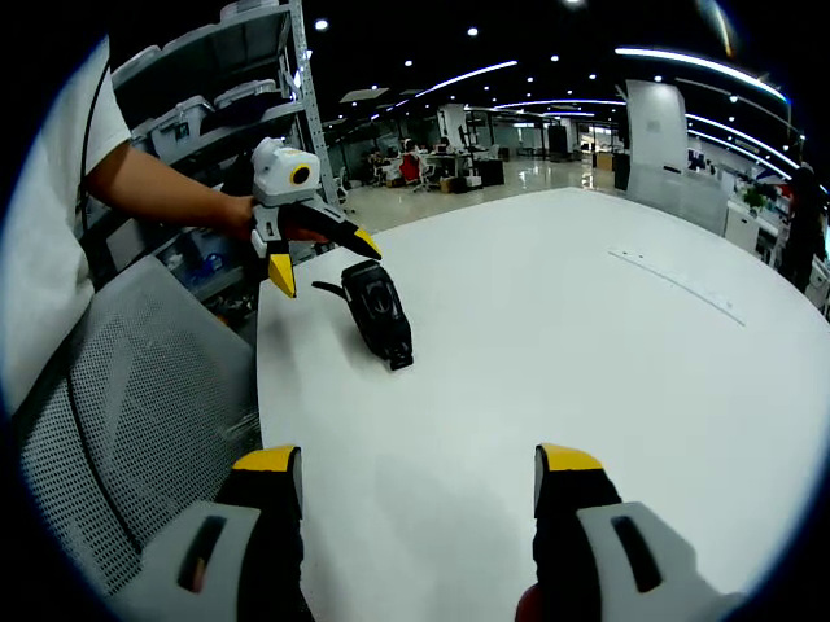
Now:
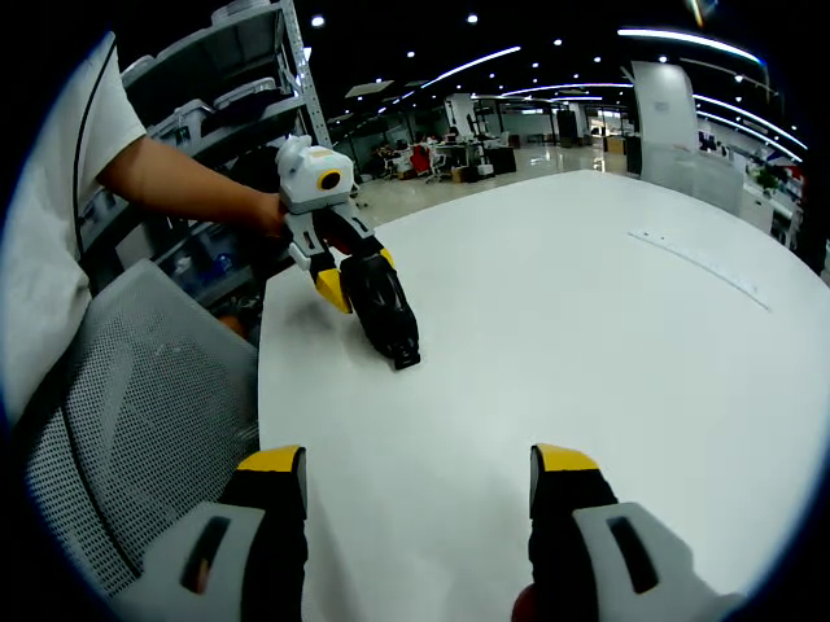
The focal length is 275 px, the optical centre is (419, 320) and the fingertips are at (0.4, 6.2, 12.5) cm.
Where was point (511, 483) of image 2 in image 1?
[503, 487]
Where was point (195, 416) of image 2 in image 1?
[195, 411]
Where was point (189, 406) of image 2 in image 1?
[188, 401]
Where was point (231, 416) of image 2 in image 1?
[230, 411]
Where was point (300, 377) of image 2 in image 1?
[297, 376]
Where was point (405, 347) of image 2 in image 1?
[399, 350]
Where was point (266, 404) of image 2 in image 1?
[263, 403]
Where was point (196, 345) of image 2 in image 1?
[195, 342]
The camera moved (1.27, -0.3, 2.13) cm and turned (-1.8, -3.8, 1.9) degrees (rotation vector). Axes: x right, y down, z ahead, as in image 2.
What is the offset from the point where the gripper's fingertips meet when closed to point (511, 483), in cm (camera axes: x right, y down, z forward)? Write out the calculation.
Same point in image 1: (503, 487)
Lens distortion: too large to triangulate
Depth by eye ≈ 13.9 cm
Right of the camera ≈ 5.6 cm
Down from the camera ≈ 9.9 cm
From the fingertips = (right, down, depth) - fingertips = (5.6, 9.9, 13.9) - (0.4, 6.2, 12.5) = (5.2, 3.7, 1.4) cm
Between the fingers? no
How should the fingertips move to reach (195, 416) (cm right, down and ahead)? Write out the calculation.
Same point in image 1: (195, 411)
Lens distortion: too large to triangulate
Depth by eye ≈ 17.4 cm
Right of the camera ≈ -20.2 cm
Down from the camera ≈ 8.6 cm
From the fingertips = (right, down, depth) - fingertips = (-20.2, 8.6, 17.4) - (0.4, 6.2, 12.5) = (-20.6, 2.4, 4.9) cm
Between the fingers? no
